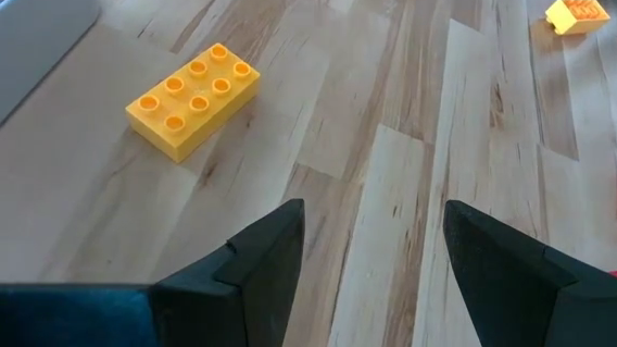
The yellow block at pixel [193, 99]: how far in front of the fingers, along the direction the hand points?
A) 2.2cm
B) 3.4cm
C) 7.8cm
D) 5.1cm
C
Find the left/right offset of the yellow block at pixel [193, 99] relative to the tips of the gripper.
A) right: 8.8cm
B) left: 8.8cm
B
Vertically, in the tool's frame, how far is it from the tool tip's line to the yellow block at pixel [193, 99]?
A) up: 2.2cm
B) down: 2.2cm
A
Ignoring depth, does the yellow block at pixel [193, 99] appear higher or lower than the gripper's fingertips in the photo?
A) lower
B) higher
B
